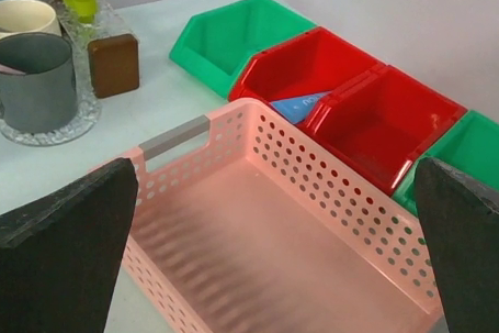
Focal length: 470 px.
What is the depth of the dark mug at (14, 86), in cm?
53.9
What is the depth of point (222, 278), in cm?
43.9
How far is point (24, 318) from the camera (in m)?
0.084
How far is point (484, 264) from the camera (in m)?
0.101
